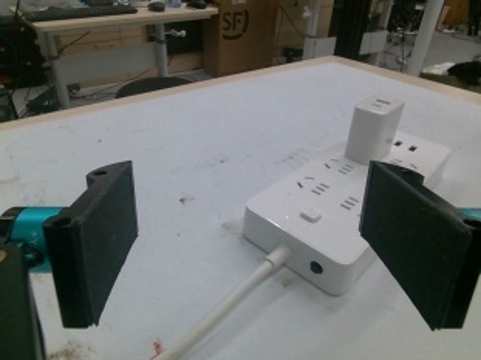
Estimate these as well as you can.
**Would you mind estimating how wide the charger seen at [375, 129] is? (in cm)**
3.9 cm

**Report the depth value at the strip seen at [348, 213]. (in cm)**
24.1 cm

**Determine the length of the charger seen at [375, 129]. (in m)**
0.060 m

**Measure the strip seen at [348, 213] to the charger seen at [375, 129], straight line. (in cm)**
8.5 cm

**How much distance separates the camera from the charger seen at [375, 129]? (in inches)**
11.0 in

